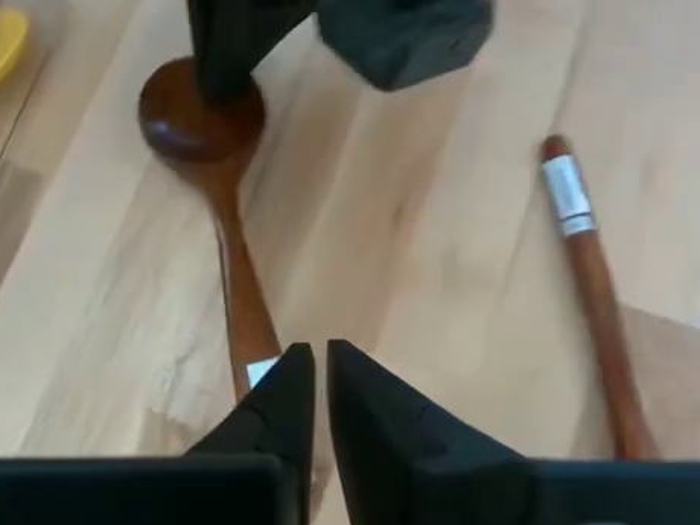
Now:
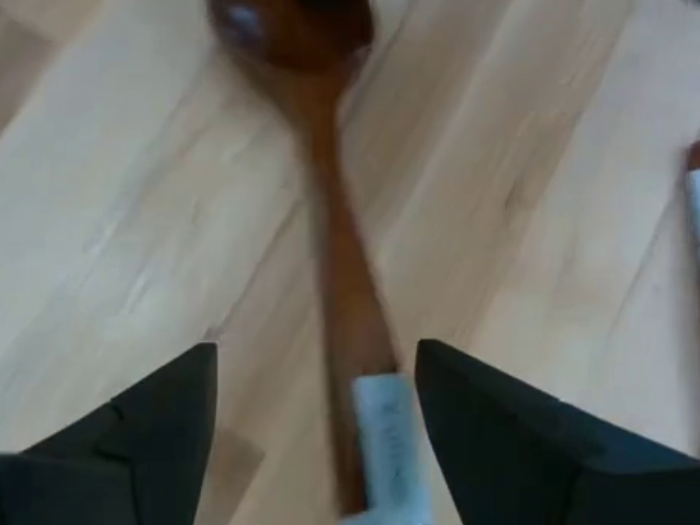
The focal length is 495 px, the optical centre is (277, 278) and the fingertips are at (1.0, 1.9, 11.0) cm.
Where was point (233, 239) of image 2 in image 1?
[186, 289]
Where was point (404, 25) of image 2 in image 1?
[290, 107]
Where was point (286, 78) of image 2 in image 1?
[198, 169]
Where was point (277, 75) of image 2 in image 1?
[191, 168]
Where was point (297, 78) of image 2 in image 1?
[205, 168]
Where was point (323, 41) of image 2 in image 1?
[230, 134]
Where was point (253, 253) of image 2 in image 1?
[201, 296]
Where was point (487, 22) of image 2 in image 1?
[358, 88]
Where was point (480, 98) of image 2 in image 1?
[360, 145]
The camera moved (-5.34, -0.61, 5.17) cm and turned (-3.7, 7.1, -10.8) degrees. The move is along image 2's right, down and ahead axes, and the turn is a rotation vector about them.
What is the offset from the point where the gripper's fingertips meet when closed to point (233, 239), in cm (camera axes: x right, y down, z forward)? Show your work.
In image 1: (186, 289)
Lens distortion: small
Without the rotation = (186, 289) rotated by (3.7, -7.1, 10.8) degrees = (123, 233)
Disparity in x = 123 - 233 = -110 px
Pixels from centre = 123 - 277 = -154 px
Depth = (focal length × move right - pixels from centre × move ahead) / disparity = (495 × (-5.34) - (-154) × 5.17) / (-110) = (-2643.3 - (-796.18)) / (-110) = -1847.12 / (-110) = 16.8 cm
Right of the camera = (x - centre x) × depth / focal length = (233 - 277) × 16.8 / 495 = -1.5 cm
Down from the camera = (y - centre y) × depth / focal length = (239 - 278) × 16.8 / 495 = -1.3 cm
From the fingertips = (right, down, depth) - fingertips = (-1.5, -1.3, 16.8) - (1.0, 1.9, 11.0) = (-2.5, -3.2, 5.8) cm
Is that point where the fingertips would close? no
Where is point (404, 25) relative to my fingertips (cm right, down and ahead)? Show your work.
In image 1: (290, 107)
Lens distortion: small
Without the rotation = (290, 107) rotated by (3.7, -7.1, 10.8) degrees = (264, 70)
Disparity in x = 264 - 404 = -140 px
Pixels from centre = 264 - 277 = -13 px
Depth = (focal length × move right - pixels from centre × move ahead) / disparity = (495 × (-5.34) - (-13) × 5.17) / (-140) = (-2643.3 - (-67.21)) / (-140) = -2576.09 / (-140) = 18.4 cm
Right of the camera = (x - centre x) × depth / focal length = (404 - 277) × 18.4 / 495 = 4.7 cm
Down from the camera = (y - centre y) × depth / focal length = (25 - 278) × 18.4 / 495 = -9.4 cm
From the fingertips = (right, down, depth) - fingertips = (4.7, -9.4, 18.4) - (1.0, 1.9, 11.0) = (3.7, -11.3, 7.4) cm
Is that point where the fingertips would close? no
